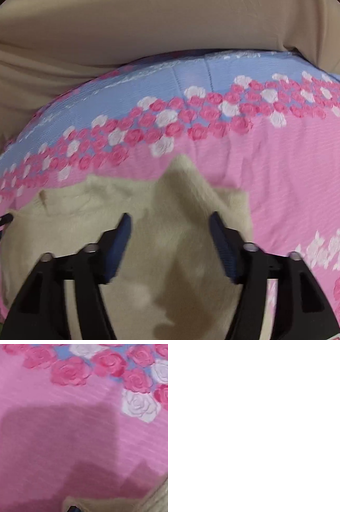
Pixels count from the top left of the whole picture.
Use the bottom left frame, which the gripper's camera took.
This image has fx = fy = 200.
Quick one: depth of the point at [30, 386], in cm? 16.3 centimetres.
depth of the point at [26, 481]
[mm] 131 millimetres.
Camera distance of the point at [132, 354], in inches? 7.5 inches.
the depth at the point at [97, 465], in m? 0.140 metres.
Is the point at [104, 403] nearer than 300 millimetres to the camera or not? Yes.
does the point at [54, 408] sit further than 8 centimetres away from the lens Yes.
